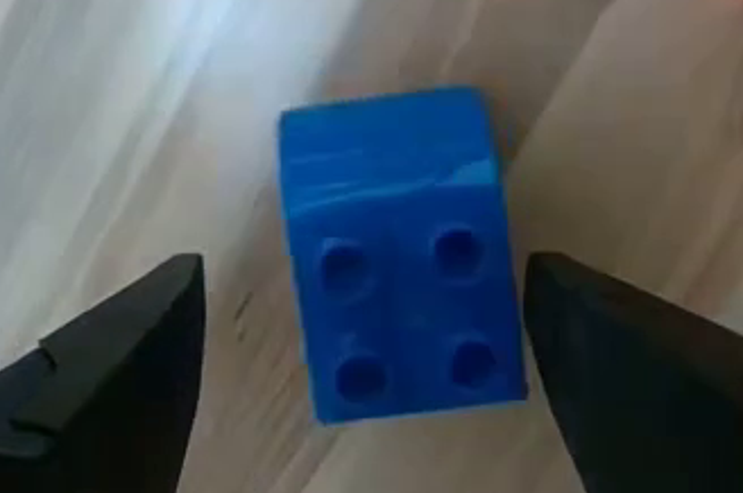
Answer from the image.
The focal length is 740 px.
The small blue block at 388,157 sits 2.0 centimetres from the gripper's fingertips.
